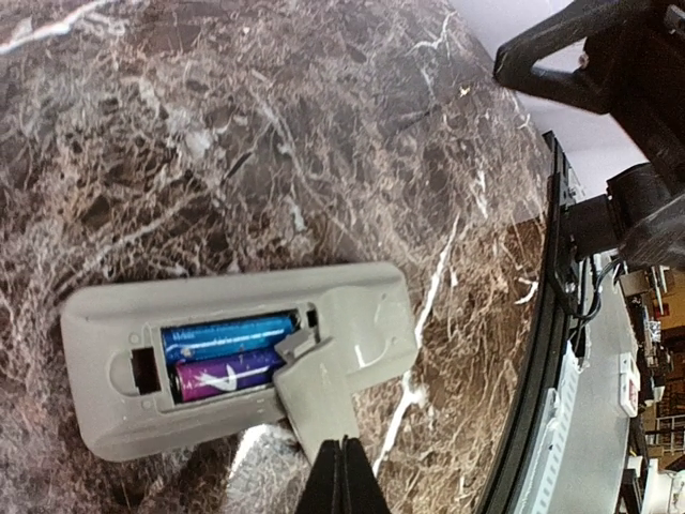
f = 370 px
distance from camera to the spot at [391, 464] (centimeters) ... 15.0
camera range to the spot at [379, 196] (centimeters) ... 18.7
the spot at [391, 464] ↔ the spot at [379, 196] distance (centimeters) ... 13.2
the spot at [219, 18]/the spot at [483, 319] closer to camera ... spot at [219, 18]
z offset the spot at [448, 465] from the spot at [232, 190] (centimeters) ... 3.6
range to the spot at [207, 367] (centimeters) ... 9.4
